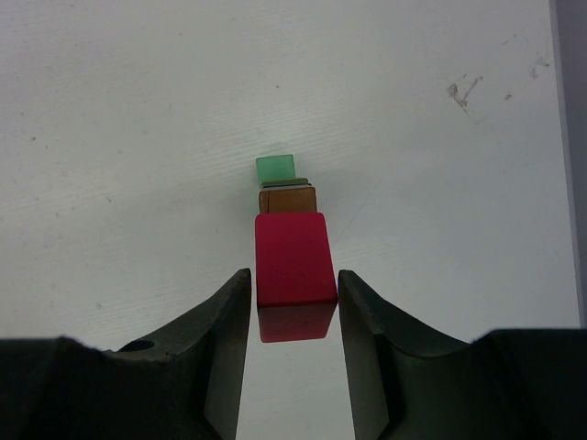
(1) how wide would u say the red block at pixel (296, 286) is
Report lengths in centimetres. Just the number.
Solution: 2.9
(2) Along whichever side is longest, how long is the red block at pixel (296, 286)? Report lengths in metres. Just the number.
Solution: 0.058
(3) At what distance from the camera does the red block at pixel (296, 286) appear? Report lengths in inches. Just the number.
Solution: 5.4
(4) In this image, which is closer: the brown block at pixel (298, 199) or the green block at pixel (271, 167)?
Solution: brown block
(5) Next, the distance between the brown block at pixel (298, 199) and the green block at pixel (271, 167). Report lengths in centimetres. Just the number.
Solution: 10.7
